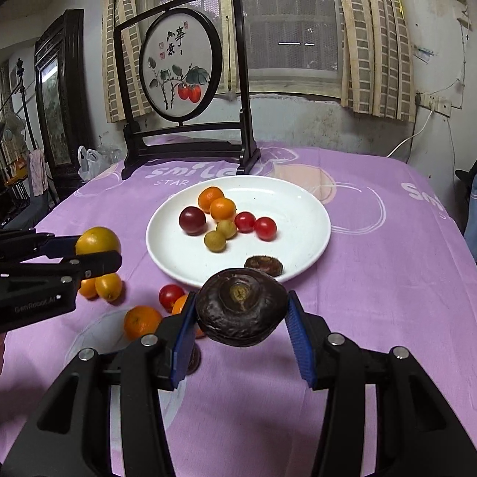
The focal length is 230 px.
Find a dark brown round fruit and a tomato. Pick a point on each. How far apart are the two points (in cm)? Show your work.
Dark brown round fruit: pixel (192, 219), depth ≈ 30.6 cm
Tomato: pixel (266, 229), depth ≈ 29.4 cm
Gap across the image ≈ 10.1 cm
Depth gap = 30.6 - 29.4 = 1.2 cm
Straight-line distance = sqrt(gap across the image^2 + depth gap^2) = sqrt(10.1^2 + 1.2^2) = 10.2 cm
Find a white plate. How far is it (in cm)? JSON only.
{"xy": [302, 221], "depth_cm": 32.5}
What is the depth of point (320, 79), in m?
0.789
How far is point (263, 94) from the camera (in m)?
0.906
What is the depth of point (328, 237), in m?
0.261
